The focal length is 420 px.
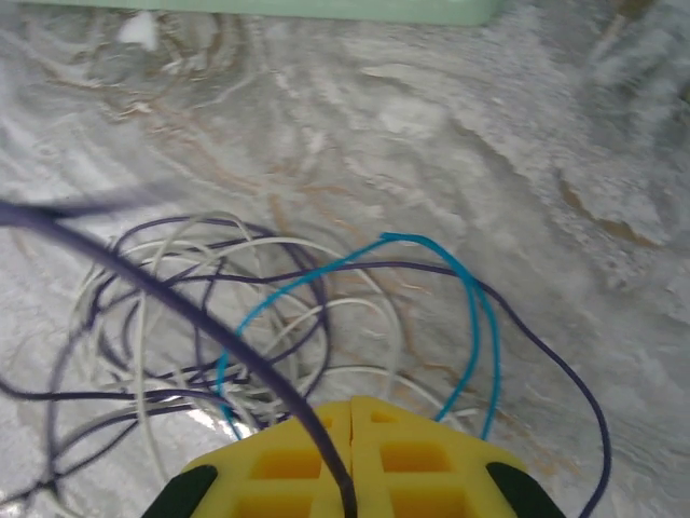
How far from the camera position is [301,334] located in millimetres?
158

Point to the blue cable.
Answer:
(474,313)

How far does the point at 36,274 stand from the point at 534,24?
0.232m

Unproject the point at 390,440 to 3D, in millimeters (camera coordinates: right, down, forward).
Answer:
(8, 31, 71)

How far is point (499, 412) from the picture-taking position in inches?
5.49

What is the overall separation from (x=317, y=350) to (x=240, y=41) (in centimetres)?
13.2

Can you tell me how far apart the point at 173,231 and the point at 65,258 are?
0.186ft

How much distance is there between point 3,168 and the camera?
20.2 cm

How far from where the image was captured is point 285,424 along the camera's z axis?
78 millimetres

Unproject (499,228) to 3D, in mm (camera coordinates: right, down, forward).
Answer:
(53, -11, 145)

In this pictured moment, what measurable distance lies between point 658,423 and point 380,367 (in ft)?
0.288

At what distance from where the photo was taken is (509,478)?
0.059 m

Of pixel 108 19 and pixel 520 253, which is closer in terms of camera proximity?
pixel 520 253

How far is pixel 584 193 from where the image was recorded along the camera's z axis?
0.140 metres

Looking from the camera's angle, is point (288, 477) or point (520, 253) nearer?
point (288, 477)

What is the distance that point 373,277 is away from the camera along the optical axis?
6.06 inches

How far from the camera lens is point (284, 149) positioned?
0.549 feet

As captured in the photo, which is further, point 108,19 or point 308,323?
point 108,19

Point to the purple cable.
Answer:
(139, 274)
